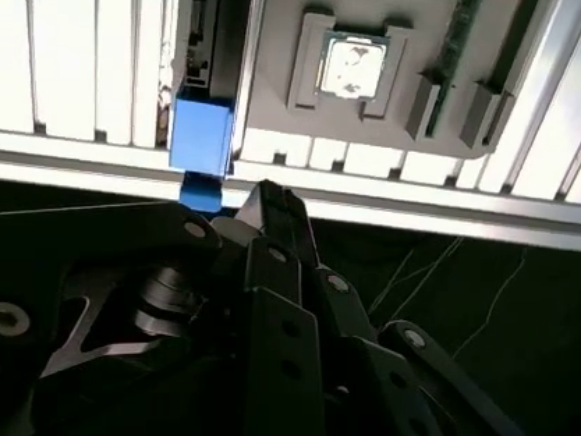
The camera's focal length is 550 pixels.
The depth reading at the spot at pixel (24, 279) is 7.7 centimeters.
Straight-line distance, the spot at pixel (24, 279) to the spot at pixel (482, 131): 31.4 centimeters.
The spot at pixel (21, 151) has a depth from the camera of 35.9 centimeters.
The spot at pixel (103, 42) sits 33.1 centimeters from the camera.
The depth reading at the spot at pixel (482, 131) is 34.5 centimeters.
